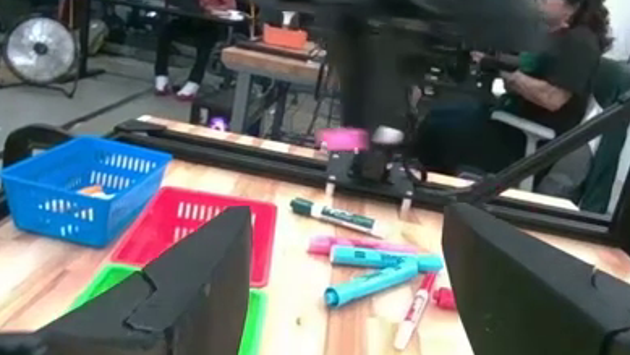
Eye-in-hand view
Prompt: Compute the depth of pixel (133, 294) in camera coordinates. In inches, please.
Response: 2.7 in.

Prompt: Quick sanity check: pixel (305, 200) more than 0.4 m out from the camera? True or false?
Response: True.

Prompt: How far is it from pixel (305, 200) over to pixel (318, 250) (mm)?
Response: 113 mm.

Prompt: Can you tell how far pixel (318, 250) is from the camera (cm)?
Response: 56.3 cm.

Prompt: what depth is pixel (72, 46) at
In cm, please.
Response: 360.5 cm.

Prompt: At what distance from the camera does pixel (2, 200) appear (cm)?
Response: 50.0 cm.

